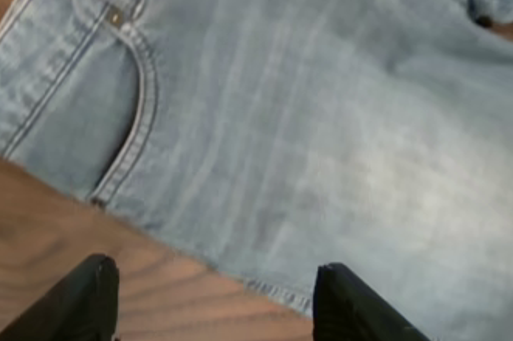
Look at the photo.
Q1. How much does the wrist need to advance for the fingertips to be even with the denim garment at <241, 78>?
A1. 22.3 cm ahead.

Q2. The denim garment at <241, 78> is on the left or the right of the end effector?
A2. Right.

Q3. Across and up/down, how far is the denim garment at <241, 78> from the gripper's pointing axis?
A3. You'd move 1.3 cm to the right and 5.3 cm down.

